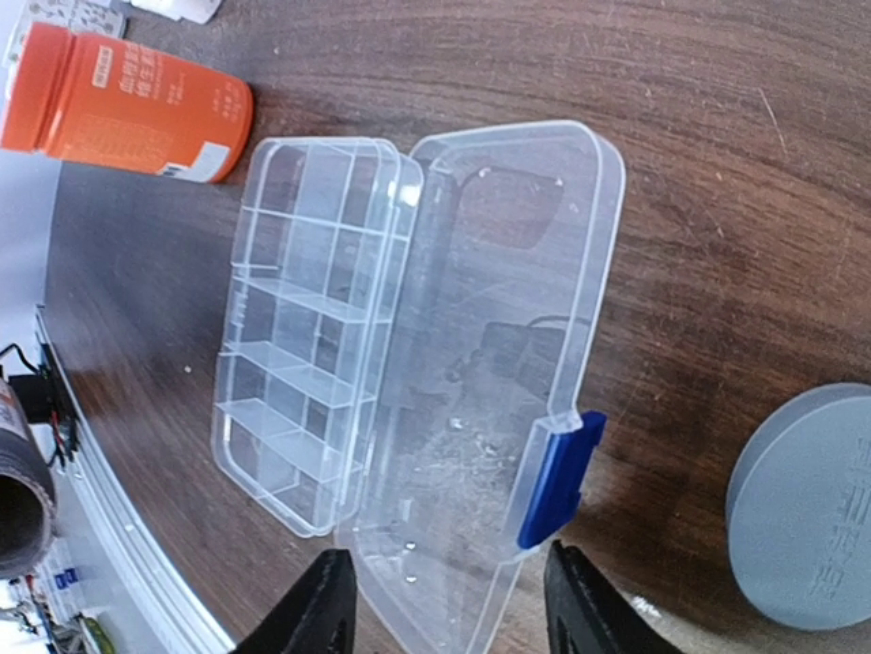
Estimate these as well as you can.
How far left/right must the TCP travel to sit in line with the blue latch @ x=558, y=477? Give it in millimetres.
18 millimetres right
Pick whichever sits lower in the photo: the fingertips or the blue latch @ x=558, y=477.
the fingertips
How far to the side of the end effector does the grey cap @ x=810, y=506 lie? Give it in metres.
0.067 metres right
